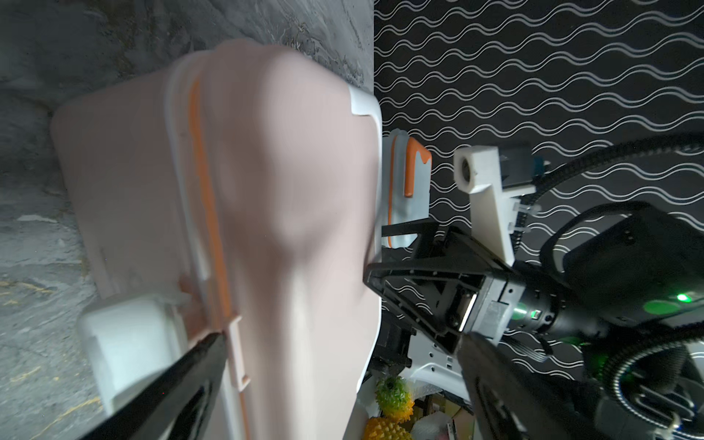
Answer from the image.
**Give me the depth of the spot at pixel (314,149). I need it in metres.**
0.111

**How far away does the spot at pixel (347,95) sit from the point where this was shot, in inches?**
5.3

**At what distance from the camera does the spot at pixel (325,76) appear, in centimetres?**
11.1

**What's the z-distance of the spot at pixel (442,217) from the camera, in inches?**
25.2

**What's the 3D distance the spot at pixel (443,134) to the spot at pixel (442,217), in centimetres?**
19.7

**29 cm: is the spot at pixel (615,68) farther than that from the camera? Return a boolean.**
true

